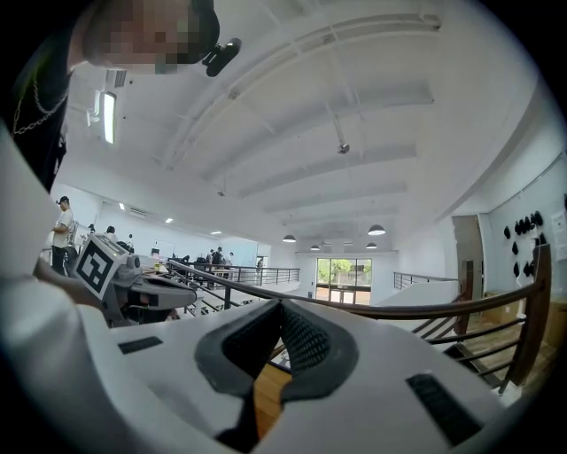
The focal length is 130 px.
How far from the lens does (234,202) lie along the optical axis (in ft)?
15.874

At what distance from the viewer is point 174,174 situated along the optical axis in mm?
3135

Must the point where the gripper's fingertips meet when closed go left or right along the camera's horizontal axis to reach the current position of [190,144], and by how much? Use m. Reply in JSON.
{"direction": "left", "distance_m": 1.893}

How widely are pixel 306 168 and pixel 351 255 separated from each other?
4.693 metres

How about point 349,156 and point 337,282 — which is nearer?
point 349,156

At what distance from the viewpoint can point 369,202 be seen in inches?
169.74

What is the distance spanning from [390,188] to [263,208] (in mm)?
4795

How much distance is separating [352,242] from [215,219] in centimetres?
606.4

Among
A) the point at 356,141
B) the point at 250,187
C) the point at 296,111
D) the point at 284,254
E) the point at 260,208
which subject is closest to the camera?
the point at 296,111

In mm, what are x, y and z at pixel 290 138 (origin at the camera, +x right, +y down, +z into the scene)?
(124, -1727, 2188)

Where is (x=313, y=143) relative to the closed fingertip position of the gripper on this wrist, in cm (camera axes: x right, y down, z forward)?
(64.4, -195.9, 242.7)

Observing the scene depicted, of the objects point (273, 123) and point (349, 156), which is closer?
point (273, 123)

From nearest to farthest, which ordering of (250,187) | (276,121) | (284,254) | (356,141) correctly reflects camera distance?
(276,121) → (356,141) → (250,187) → (284,254)

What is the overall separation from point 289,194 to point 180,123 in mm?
3752

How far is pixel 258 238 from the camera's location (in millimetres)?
5540

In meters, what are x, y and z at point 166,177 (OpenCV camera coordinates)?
(-3.398, -1.588, 3.031)

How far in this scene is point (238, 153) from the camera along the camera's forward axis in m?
2.833

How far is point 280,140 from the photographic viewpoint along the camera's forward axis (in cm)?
227.7

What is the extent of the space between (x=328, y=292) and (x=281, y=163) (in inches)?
245.39

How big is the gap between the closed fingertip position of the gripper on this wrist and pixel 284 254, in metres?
6.422

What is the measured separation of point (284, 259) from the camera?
6.424 m

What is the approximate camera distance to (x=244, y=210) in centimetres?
515.8

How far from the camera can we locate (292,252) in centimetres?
679.3

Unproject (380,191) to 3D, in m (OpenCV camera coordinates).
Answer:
(3.059, -1.295, 3.597)

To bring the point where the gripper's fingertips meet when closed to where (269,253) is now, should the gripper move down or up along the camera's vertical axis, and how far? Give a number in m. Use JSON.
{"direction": "down", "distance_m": 0.900}

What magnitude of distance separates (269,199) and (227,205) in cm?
163.6

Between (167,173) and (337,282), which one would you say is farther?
(337,282)
